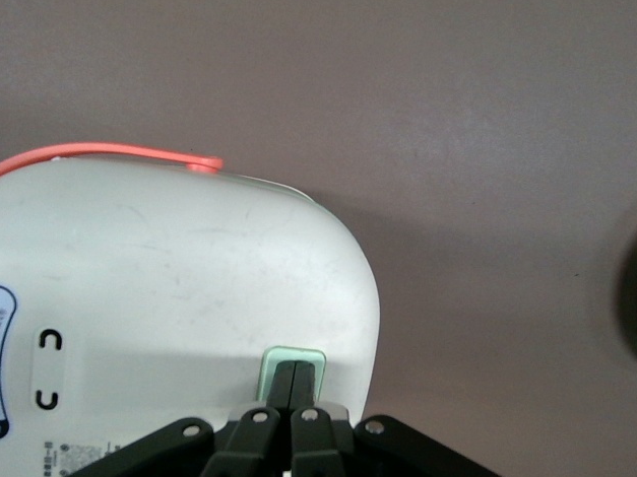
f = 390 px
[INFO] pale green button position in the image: (292, 353)
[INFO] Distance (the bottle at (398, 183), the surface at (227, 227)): bottle not found
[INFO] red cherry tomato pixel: no red cherry tomato in view
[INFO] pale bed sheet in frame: NO
